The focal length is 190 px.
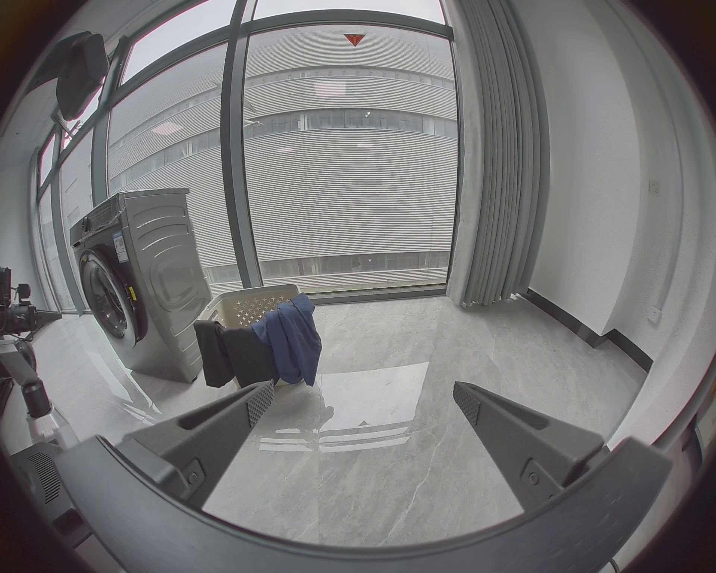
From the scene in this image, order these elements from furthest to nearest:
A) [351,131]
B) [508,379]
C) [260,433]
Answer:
[351,131]
[508,379]
[260,433]

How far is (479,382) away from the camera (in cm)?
68.5

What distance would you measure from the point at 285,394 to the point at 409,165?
1.425m

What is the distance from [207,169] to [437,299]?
71.07 inches

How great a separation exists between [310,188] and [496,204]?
1.131 meters

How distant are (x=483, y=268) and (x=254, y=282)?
1.489 meters

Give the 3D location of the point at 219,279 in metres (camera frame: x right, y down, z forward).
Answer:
(-1.010, -0.049, 1.231)

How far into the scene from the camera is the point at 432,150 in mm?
1079

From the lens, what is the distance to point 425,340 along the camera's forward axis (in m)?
0.965

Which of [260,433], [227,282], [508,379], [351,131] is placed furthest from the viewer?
[227,282]

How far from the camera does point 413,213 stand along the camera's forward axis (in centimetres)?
124.5

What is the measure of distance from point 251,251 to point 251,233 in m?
0.119

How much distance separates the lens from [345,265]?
1.341m

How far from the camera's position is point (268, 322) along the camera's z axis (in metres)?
0.558

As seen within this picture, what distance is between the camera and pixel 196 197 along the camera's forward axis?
0.976 meters

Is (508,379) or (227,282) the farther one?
(227,282)

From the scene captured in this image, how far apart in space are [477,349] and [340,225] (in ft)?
3.539

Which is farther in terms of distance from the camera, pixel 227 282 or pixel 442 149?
pixel 227 282

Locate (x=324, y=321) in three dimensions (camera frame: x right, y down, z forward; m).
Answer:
(-0.208, 0.210, 1.159)

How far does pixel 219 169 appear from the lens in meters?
0.928

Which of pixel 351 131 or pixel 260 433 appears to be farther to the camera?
pixel 351 131

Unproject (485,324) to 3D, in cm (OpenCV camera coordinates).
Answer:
(77.3, 23.1, 104.5)

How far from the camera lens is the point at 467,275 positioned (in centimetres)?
112.8
